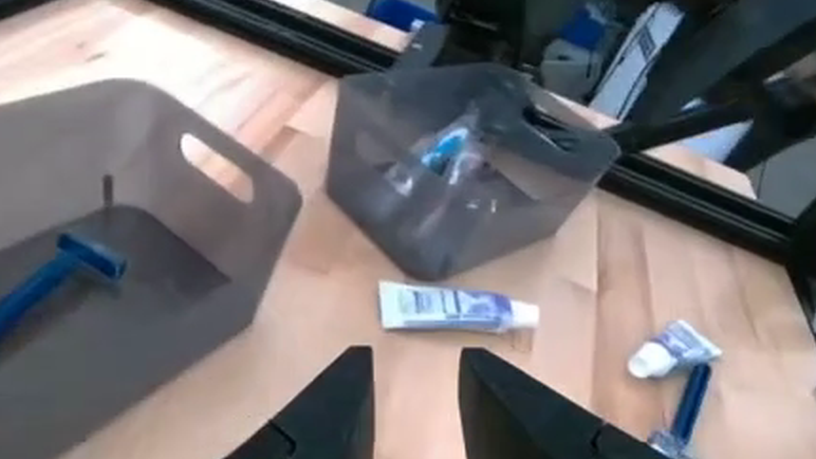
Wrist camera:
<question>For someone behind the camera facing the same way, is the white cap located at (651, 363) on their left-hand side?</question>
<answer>no</answer>
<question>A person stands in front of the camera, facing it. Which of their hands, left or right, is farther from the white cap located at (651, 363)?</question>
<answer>right</answer>
